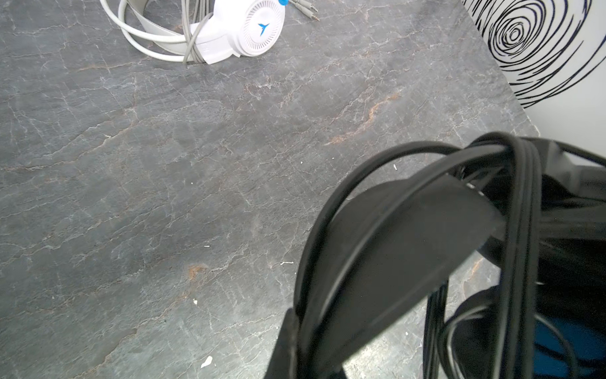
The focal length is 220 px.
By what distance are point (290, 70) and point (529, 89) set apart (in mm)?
525

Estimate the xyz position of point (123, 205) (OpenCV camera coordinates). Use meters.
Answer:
(-0.195, 0.017, 0.244)

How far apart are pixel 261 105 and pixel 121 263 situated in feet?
0.776

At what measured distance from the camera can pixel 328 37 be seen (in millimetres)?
379

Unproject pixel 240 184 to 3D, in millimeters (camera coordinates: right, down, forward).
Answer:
(-78, -6, 277)

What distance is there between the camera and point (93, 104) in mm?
267

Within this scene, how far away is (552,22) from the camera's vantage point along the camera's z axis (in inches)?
16.61

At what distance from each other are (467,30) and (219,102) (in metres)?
0.537

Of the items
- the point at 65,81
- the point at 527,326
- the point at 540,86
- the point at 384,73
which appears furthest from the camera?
the point at 540,86

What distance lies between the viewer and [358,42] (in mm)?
391

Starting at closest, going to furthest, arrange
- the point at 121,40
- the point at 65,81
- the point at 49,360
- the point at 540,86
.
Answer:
1. the point at 49,360
2. the point at 65,81
3. the point at 121,40
4. the point at 540,86

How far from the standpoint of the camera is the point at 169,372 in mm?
212

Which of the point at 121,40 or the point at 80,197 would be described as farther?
the point at 121,40

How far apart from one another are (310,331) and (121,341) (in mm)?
244

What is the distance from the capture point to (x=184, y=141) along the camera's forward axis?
0.277 m

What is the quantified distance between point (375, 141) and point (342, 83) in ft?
0.342

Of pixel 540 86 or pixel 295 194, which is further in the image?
pixel 540 86

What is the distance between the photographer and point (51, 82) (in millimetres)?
264

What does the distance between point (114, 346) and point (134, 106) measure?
0.801ft

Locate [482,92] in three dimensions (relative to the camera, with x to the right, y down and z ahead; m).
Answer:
(0.348, -0.175, 0.425)

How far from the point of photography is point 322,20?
387 millimetres

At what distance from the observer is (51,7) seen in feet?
0.951

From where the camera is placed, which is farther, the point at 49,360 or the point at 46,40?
the point at 46,40
